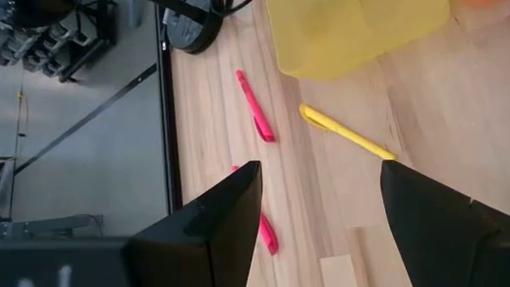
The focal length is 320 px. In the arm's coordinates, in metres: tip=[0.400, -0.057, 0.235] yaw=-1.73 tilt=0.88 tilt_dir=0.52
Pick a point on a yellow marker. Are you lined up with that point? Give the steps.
Yellow marker: pixel (347, 134)
Where the gripper would land if it went straight down: (463, 202)
Error right in the image ≈ -0.108 m
Error up in the image ≈ 0.079 m
Image right, in the arm's axes = (cos(yaw), sin(yaw)) = (cos(-1.73), sin(-1.73)) = (-0.159, -0.987)
Image up, in the arm's axes = (-sin(yaw), cos(yaw)) = (0.987, -0.159)
Move = error right · image right + error up · image up = -0.108 · (-0.159, -0.987) + 0.079 · (0.987, -0.159) = (0.095, 0.094) m
Target = tip + move = (0.400, -0.057) + (0.095, 0.094) = (0.495, 0.037) m
Length of the move = √(0.095² + 0.094²) = 0.134 m
Lined up (within 0.02 m)? 0.134 ≥ 0.02, so no
